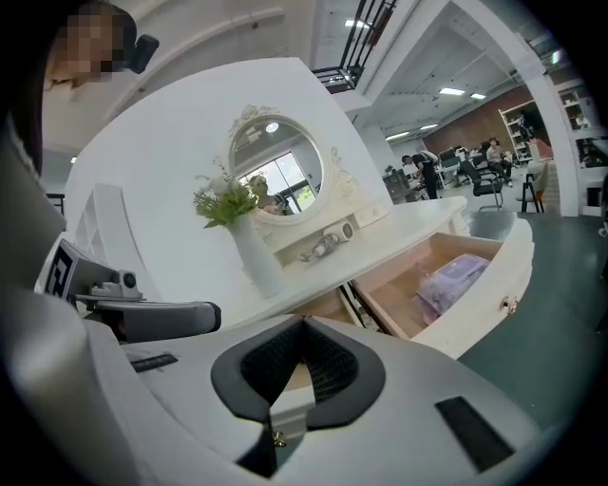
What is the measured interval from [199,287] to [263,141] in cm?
91.1

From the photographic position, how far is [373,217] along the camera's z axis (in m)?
0.576

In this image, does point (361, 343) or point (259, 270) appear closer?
point (361, 343)

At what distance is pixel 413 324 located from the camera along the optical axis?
230 millimetres

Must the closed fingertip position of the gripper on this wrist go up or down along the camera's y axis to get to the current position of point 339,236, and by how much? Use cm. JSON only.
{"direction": "up", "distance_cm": 7.0}

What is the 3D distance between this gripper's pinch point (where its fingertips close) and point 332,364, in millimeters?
49

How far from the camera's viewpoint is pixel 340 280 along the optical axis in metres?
0.317

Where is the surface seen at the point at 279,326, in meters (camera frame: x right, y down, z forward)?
(-0.017, 0.058, 0.089)

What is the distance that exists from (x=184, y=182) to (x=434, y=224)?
1.110m

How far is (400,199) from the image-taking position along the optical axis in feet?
10.951

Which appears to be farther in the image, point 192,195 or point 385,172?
point 385,172

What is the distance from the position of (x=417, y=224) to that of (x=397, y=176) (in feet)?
13.329

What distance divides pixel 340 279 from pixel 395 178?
420.0 cm

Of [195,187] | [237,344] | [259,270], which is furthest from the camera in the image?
[195,187]

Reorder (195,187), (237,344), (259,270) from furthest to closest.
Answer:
(195,187), (259,270), (237,344)

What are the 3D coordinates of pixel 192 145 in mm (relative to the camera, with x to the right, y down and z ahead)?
(-645, -554, 605)

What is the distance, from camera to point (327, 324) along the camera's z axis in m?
0.092

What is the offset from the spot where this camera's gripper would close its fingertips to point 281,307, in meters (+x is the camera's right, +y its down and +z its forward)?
(-0.046, 0.099, 0.206)

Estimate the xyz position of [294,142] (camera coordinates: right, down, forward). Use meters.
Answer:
(-0.054, -0.515, 0.657)

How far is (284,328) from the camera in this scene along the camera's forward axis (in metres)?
0.084

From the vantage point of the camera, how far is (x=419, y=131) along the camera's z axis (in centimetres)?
340.2

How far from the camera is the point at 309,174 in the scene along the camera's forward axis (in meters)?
0.683

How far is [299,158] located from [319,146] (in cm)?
11.6

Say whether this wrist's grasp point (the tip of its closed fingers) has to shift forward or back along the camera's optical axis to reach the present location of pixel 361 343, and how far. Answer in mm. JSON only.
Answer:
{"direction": "back", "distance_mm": 43}

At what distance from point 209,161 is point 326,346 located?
2.959 ft

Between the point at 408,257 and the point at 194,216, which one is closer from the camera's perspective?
the point at 408,257

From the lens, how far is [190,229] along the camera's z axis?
2.242ft
